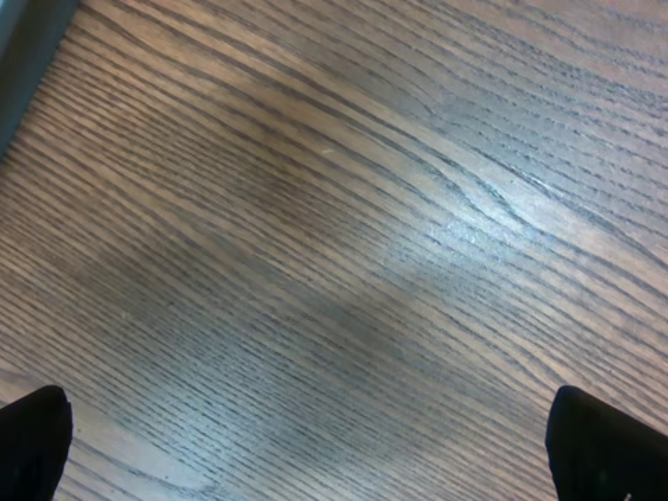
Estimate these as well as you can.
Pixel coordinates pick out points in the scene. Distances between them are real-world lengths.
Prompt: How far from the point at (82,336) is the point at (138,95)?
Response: I get 4 inches.

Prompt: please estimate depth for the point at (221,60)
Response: Maybe 6 inches.

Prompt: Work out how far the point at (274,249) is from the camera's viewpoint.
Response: Depth: 7 inches.

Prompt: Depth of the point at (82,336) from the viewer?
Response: I'd say 7 inches.

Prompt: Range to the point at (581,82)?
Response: The camera is 6 inches from the point at (581,82).

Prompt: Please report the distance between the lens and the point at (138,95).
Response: About 7 inches.

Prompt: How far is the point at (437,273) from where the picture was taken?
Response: I'd say 7 inches.

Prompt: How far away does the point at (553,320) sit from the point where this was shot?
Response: About 7 inches.

